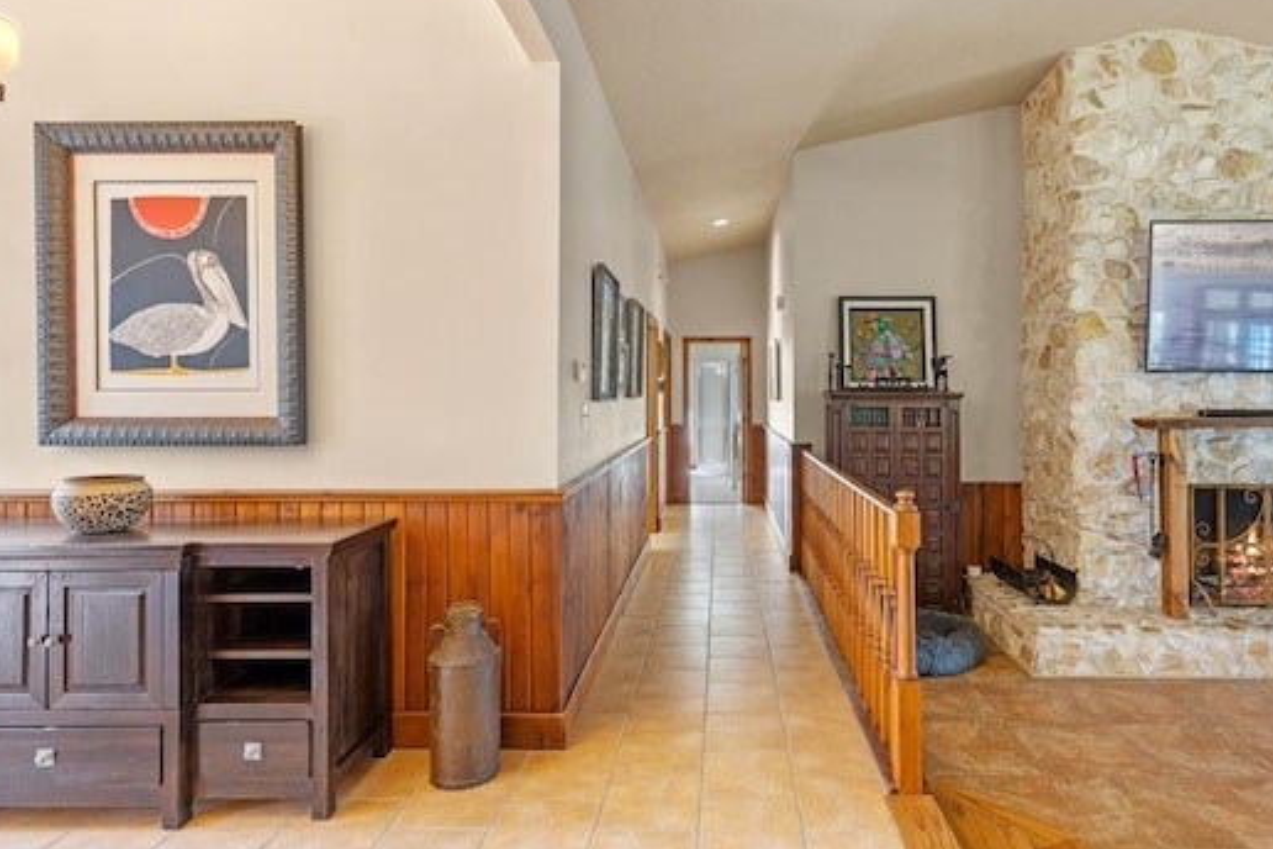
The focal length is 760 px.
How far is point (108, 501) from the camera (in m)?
2.40
